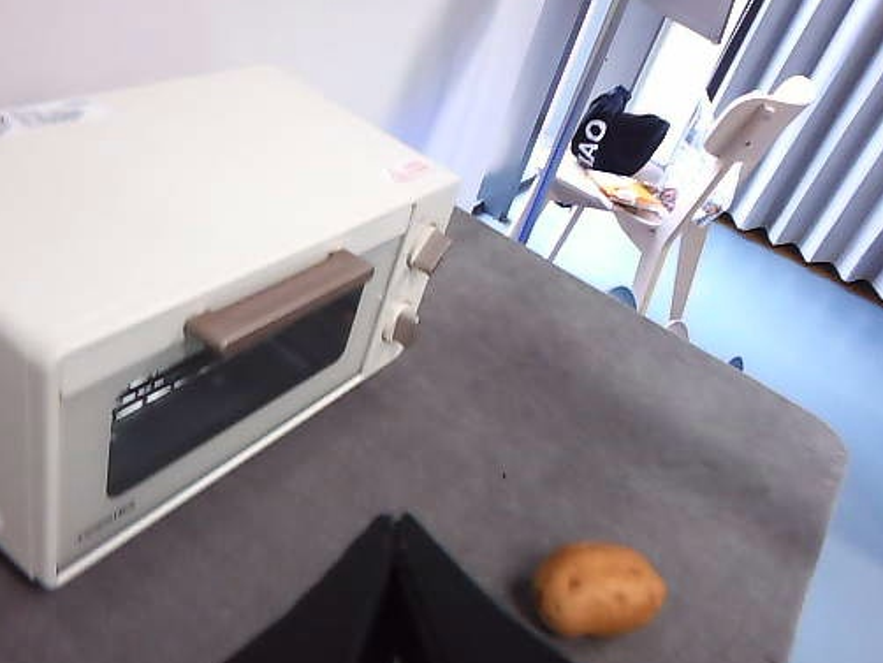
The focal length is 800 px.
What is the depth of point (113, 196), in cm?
45.6
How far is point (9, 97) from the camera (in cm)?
70.6
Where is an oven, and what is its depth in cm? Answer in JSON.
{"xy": [118, 294], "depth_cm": 39.3}
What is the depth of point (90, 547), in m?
0.474
